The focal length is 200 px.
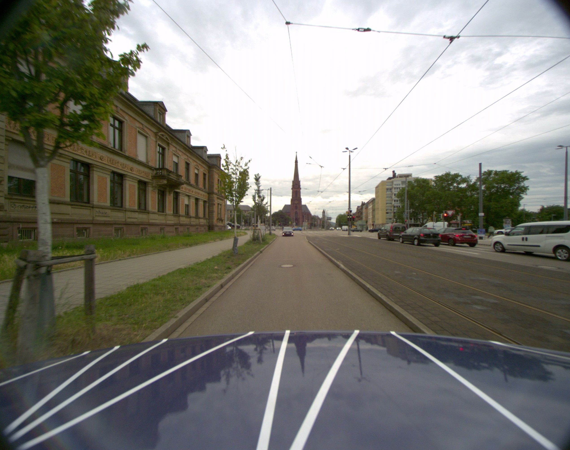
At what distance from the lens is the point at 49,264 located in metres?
6.40

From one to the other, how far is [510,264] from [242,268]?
10.9m

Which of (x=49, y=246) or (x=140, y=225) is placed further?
(x=140, y=225)

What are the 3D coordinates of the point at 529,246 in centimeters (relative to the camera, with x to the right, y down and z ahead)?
(1268, 109, 1038)

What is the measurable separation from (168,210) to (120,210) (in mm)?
6100

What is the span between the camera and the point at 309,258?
1015 centimetres

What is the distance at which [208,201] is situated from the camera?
3175cm

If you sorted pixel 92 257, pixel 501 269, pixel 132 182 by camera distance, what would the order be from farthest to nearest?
pixel 132 182 > pixel 92 257 > pixel 501 269

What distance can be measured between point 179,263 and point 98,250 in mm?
4531

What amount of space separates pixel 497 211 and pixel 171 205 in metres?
79.8

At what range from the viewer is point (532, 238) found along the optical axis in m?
10.3

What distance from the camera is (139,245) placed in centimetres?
1178

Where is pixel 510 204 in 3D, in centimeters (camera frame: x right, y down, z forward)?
(6107, -540, 5443)

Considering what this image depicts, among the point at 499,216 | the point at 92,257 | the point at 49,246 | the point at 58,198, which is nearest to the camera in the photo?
the point at 92,257

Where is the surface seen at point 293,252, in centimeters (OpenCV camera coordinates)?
(54, 172, 1262)

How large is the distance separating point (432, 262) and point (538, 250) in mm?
6588

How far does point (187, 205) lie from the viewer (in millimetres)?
26501

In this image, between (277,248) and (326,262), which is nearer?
(326,262)

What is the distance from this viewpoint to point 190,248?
13.6 m

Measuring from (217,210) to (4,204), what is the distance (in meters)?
24.8

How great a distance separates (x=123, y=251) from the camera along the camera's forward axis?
9707 mm

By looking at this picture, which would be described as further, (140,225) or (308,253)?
(140,225)

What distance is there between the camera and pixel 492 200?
56.9 meters
